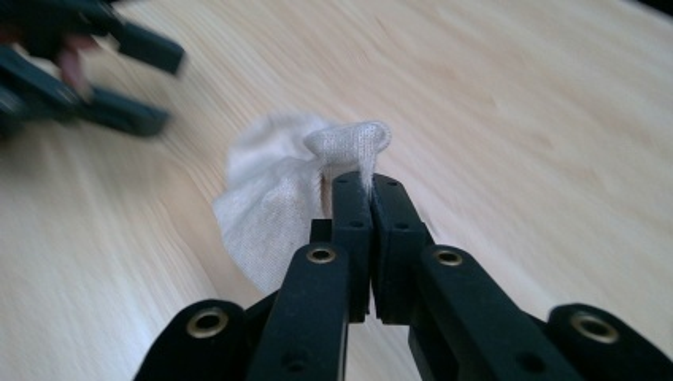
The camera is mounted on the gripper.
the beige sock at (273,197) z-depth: 13.0 cm.
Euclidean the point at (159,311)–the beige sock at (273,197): 9.8 cm.
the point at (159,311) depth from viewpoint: 17.3 cm.
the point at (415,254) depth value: 7.8 cm.
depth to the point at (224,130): 23.9 cm.
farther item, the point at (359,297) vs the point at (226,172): The point at (226,172).
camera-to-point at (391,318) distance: 8.1 cm.
